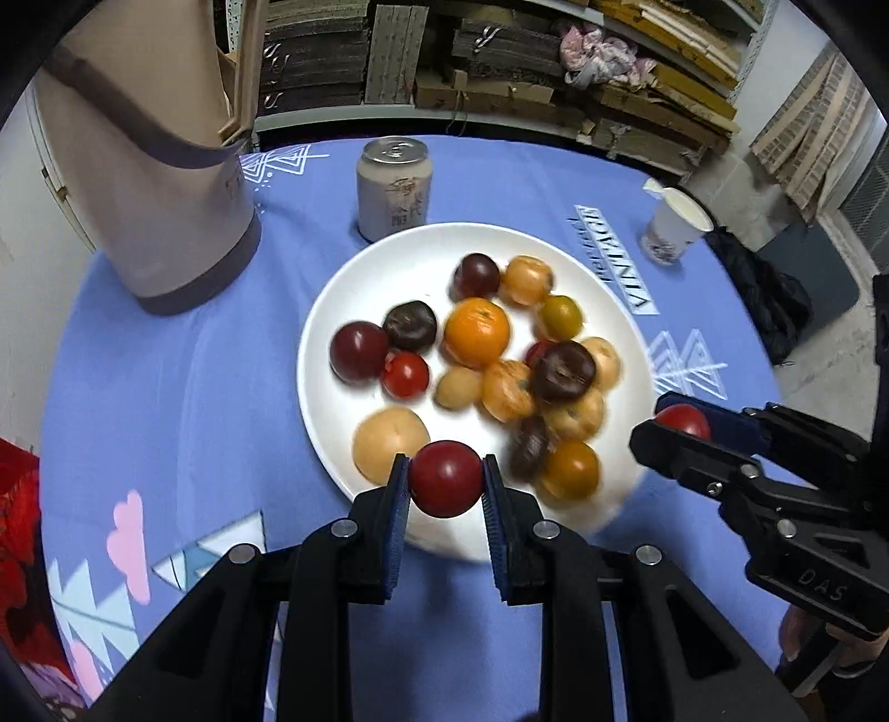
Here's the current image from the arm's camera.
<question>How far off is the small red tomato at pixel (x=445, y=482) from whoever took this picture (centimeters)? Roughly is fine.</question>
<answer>10 cm</answer>
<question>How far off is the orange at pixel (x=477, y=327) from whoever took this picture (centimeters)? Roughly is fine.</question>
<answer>21 cm</answer>
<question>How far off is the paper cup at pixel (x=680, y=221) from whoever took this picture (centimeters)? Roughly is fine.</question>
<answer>29 cm</answer>
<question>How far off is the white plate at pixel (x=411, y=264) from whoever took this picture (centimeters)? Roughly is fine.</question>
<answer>27 cm</answer>
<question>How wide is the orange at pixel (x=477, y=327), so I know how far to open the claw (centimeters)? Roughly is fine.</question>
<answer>4 cm</answer>
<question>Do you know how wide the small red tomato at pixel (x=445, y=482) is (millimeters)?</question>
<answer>24 mm</answer>
